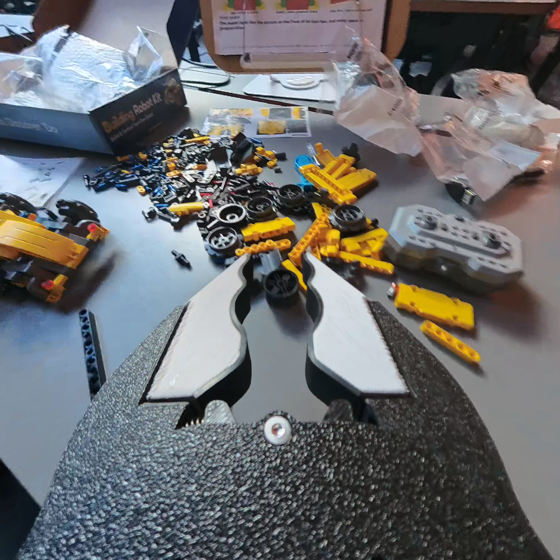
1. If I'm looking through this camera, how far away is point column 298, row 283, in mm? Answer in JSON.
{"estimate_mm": 198}
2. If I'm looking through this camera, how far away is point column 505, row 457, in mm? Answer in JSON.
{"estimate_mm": 142}
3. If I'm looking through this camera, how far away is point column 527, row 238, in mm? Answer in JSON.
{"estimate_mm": 246}
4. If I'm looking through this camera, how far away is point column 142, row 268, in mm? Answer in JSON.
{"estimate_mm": 237}
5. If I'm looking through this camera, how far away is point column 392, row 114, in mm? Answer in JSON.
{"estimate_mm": 304}
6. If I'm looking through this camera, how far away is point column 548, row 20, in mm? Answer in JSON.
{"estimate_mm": 2881}
